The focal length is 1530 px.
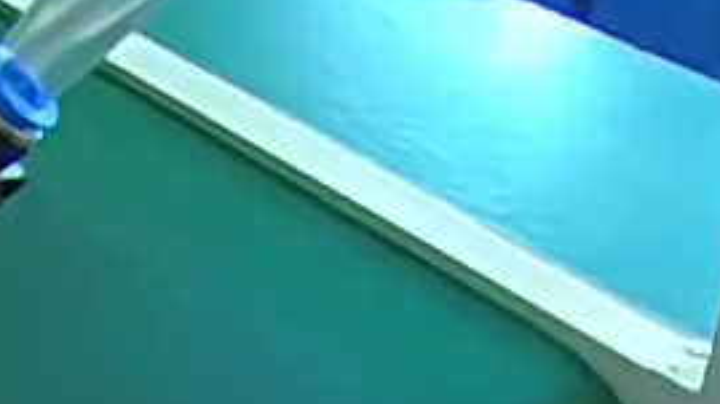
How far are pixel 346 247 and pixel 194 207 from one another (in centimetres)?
10.7

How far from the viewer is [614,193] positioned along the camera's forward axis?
102.8cm

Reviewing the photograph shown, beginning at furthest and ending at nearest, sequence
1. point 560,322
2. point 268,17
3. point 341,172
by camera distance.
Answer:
point 268,17, point 341,172, point 560,322

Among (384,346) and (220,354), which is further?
(220,354)

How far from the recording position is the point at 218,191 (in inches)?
36.10

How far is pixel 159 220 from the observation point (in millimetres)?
927

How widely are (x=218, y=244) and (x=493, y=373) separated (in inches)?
7.70

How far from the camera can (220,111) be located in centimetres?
93.2

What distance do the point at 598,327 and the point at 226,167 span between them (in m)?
0.261

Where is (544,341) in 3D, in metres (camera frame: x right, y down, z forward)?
(0.095, 0.071, 0.786)

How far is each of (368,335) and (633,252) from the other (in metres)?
0.307

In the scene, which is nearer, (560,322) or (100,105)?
(560,322)

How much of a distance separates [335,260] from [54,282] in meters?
0.212

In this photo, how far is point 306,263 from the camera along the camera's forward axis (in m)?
0.877

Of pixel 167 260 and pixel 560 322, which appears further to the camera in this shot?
pixel 167 260

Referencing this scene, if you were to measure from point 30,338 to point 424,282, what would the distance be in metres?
0.323

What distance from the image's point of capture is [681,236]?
1.051 metres

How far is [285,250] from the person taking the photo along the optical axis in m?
0.886

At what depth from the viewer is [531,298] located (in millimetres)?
791

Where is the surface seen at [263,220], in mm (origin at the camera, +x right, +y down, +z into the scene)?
(-56, 11, 896)

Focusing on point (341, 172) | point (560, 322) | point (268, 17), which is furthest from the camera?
point (268, 17)

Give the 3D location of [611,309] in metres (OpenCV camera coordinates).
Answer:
(0.127, 0.054, 0.777)

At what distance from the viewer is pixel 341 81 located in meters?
1.049
